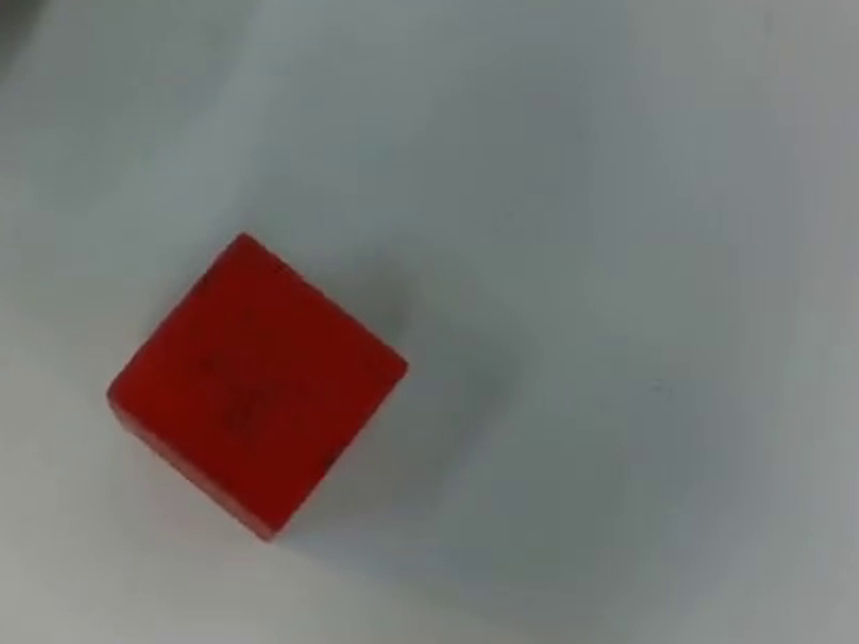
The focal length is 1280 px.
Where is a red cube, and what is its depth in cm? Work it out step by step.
Pixel: (255, 381)
Opposite edges: (183, 473), (325, 296)
Size in pixels = sqrt((325 - 183)^2 + (473 - 296)^2) = 227 px
Actual size: about 5.1 cm
Depth = focal length * actual size / size in pixels = 1280 * 5.1 / 227 = 28.8 cm
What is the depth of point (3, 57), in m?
0.34
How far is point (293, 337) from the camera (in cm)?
28.8
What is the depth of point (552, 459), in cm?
33.7
